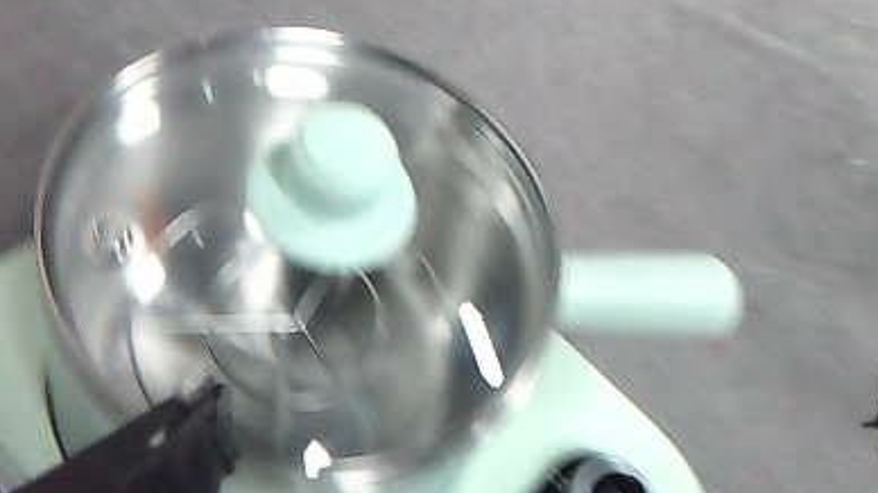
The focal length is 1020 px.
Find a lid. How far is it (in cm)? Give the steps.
Position in the image: (279, 215)
Edge pixels: (48, 161), (541, 335)
Apparent size = sqrt((541 - 48)**2 + (335 - 161)**2) = 523 px
True size ~ 15.4 cm
Distance from the camera = focal length * true size / apparent size = 1020 * 15.4 / 523 = 30.0 cm
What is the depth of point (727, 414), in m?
0.505
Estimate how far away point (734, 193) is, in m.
0.601
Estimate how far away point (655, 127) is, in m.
0.612
